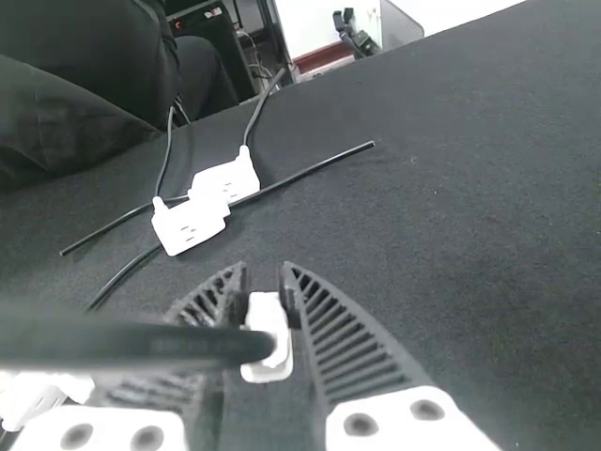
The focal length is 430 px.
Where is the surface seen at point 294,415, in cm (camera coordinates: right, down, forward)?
(0.0, 10.5, 22.9)

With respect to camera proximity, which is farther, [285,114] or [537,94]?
[285,114]

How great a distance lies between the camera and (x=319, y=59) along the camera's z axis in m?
1.42

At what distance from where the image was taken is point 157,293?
1.021 ft

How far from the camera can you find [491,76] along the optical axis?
352mm

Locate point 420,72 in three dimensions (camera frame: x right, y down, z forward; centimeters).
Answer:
(11.2, -13.1, 38.4)

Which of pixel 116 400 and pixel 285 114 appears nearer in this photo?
pixel 116 400

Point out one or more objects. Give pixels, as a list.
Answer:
- held plug (265,315)

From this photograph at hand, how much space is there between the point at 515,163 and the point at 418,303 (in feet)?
0.40

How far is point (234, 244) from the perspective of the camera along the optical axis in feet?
1.04

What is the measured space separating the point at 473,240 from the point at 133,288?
241 mm

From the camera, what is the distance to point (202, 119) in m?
0.44

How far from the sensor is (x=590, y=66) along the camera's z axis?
325 mm

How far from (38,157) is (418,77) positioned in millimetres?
354

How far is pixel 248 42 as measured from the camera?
5.297 ft

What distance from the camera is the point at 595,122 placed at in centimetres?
29.0

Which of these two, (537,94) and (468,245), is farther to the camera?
(537,94)

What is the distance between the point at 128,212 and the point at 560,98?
358mm
